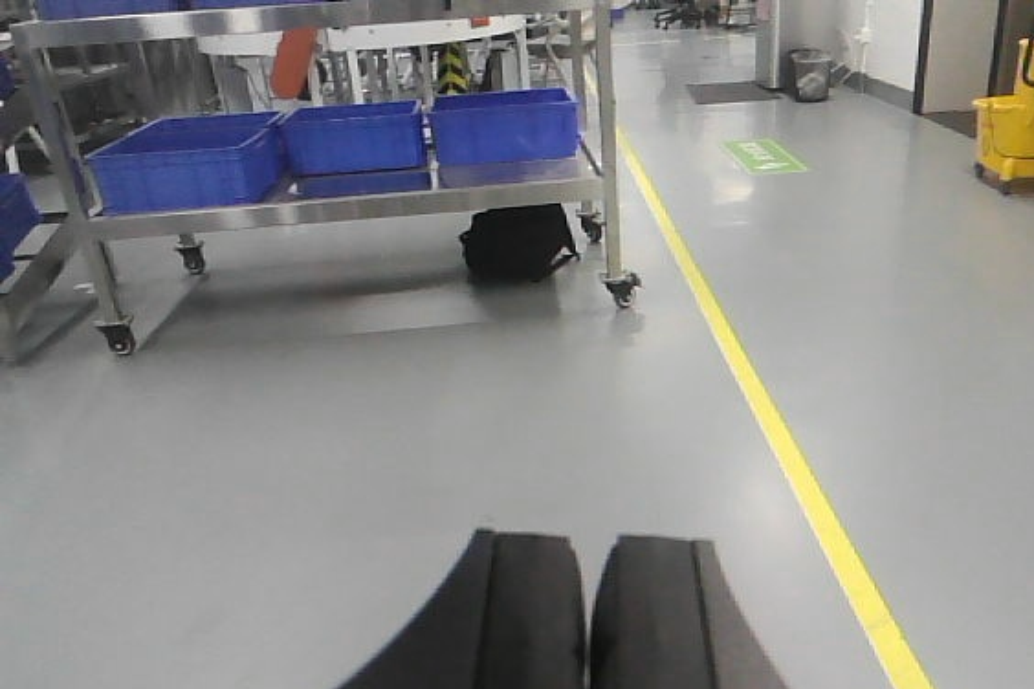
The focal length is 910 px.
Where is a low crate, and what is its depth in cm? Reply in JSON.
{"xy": [349, 138], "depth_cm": 276.4}
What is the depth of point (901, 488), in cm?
176.2
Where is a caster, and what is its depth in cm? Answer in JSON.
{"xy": [120, 339], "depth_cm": 252.5}
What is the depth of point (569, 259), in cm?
307.5
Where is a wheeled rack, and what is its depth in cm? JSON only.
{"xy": [583, 178], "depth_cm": 250.1}
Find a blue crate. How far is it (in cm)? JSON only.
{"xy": [490, 127], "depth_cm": 276.5}
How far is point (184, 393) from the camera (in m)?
2.294
